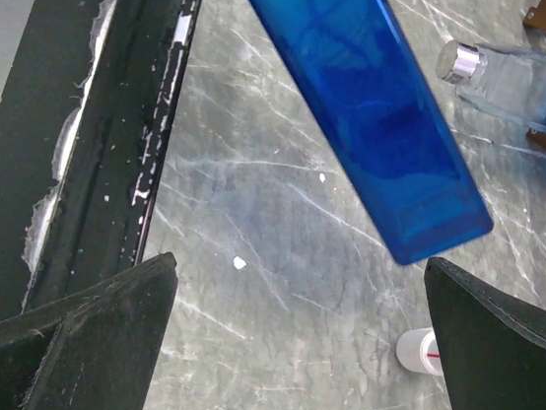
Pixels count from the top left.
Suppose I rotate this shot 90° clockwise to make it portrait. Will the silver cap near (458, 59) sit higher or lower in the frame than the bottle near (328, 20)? lower
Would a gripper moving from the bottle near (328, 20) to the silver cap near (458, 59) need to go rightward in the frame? yes
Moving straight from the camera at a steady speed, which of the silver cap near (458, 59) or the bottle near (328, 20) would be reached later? the silver cap
